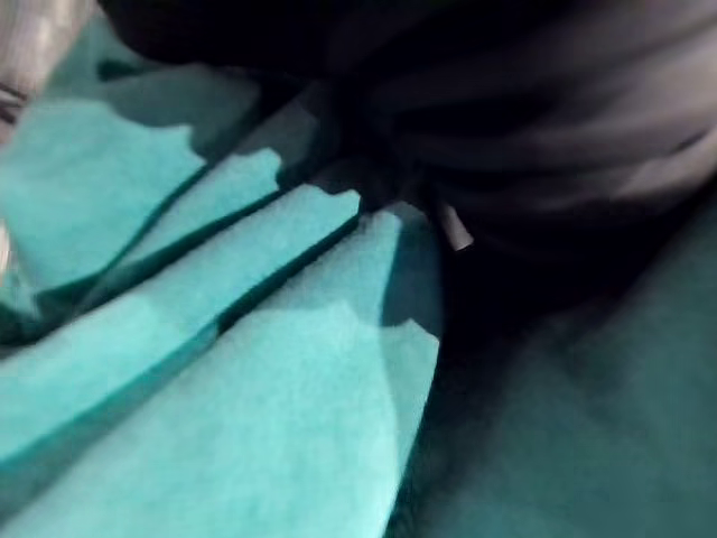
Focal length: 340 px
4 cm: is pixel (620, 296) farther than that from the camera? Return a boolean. true
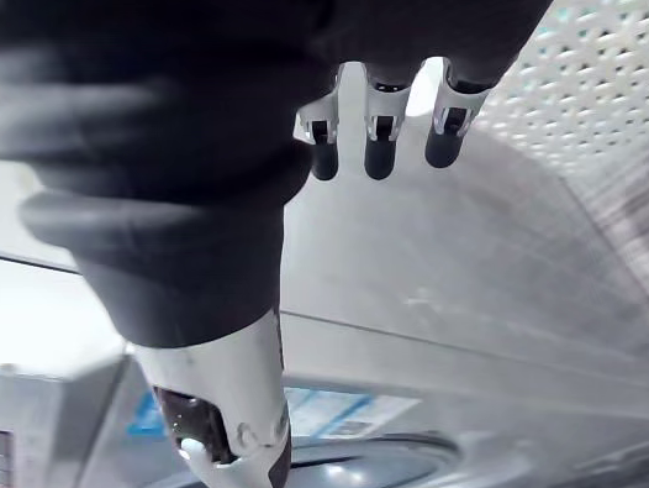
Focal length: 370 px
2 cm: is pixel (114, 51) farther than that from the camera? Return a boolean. true
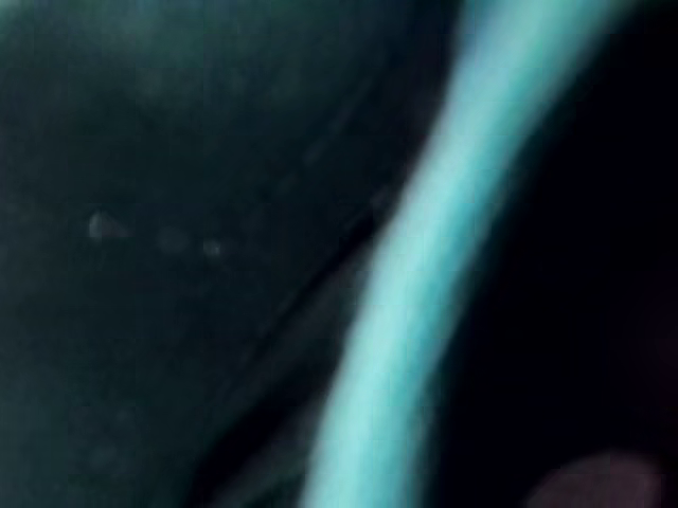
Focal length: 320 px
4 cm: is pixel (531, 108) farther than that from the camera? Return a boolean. true
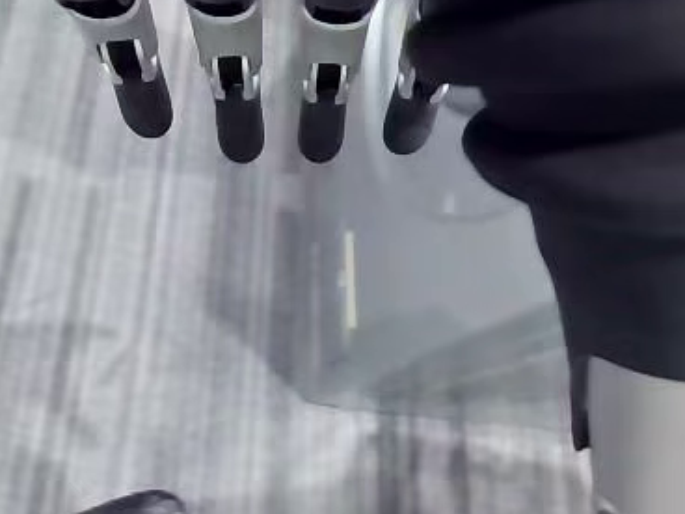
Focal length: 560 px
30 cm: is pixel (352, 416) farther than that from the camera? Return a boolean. true
